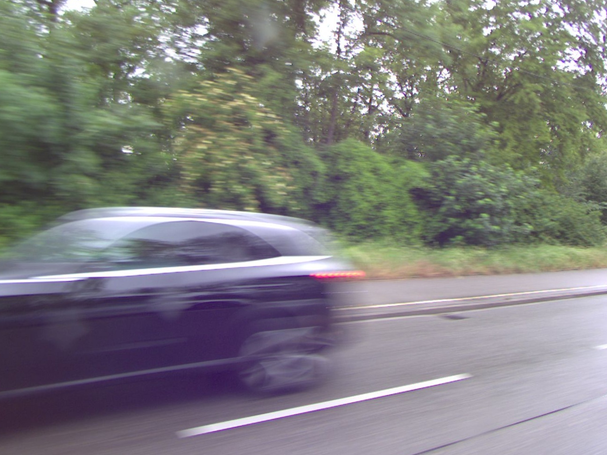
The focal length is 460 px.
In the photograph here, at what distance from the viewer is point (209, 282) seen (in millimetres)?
3886

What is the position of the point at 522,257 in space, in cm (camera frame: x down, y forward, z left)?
(102, 1617, -771)

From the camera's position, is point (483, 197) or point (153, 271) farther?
point (483, 197)

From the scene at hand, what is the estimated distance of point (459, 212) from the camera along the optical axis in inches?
651

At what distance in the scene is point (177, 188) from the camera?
13763 mm

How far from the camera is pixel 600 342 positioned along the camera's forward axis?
653cm

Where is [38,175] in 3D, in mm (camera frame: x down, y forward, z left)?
(-1110, 10183, 5854)

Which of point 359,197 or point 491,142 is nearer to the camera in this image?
point 359,197

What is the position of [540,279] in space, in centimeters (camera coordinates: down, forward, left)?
(150, 1379, -710)

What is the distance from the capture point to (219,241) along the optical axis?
444 centimetres

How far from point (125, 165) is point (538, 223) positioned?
17.3m

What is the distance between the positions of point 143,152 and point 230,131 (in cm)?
262

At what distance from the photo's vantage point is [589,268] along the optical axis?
17373mm

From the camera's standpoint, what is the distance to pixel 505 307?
9.45 meters

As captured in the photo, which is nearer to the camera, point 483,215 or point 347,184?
point 483,215

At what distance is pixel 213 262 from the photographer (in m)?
4.57

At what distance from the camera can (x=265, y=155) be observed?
14.5 metres

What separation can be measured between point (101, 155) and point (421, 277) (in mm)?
9350

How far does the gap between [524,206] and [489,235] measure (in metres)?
6.13

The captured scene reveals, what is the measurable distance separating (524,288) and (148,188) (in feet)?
34.3

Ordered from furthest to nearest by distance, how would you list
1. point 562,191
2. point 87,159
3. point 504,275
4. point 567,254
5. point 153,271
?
point 562,191, point 567,254, point 504,275, point 87,159, point 153,271

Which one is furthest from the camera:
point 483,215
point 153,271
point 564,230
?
point 564,230

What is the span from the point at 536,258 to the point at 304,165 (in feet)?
30.3
